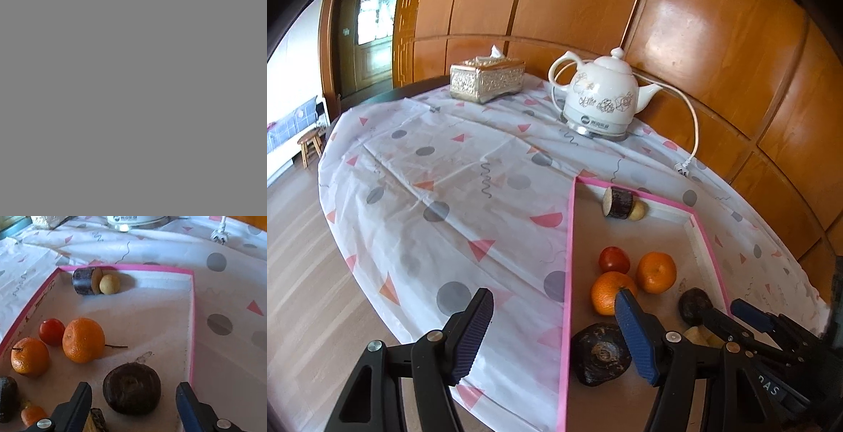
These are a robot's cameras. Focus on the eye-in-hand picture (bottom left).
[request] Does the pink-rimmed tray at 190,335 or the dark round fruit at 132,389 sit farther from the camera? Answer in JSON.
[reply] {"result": "pink-rimmed tray"}
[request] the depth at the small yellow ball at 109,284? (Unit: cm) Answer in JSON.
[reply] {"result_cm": 22.7}
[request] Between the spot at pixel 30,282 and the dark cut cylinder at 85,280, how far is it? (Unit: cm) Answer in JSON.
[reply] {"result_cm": 15.2}
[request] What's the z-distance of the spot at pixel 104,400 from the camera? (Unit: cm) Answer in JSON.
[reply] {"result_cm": 15.5}
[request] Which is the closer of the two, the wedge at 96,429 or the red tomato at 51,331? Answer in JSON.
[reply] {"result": "wedge"}
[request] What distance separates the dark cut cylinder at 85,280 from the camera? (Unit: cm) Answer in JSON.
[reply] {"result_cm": 22.4}
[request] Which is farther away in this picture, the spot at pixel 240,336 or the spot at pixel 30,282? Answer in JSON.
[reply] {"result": "spot at pixel 30,282"}
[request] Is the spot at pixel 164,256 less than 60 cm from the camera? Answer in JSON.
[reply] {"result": true}
